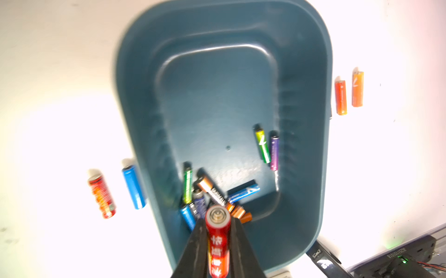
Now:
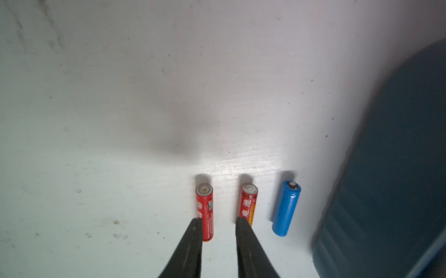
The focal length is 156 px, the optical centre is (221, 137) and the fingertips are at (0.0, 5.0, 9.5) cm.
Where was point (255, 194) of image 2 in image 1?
[97, 179]
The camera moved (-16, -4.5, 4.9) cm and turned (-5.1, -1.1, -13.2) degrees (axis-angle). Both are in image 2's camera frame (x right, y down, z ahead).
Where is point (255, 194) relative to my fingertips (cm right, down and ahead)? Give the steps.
Same point in image 1: (97, 179)
Lens distortion: small
With the camera's turn undone = (97, 179) rotated by (5.1, 1.1, 13.2) degrees = (99, 136)
Shift in x = 99 - 255 = -156 px
Pixels from centre = 99 - 221 = -122 px
Depth = (focal length * move right - pixels from centre * move ahead) / shift = (156 * (-16) - (-122) * 4.9) / (-156) = (-2496 - (-597.8)) / (-156) = -1898.2 / (-156) = 12.2 cm
Right of the camera ~ 2.7 cm
Down from the camera ~ 4.2 cm
Offset = (right, down, depth) - fingertips = (2.7, 4.2, 12.2) - (0.0, 5.0, 9.5) = (2.7, -0.8, 2.7) cm
Between the fingers? no
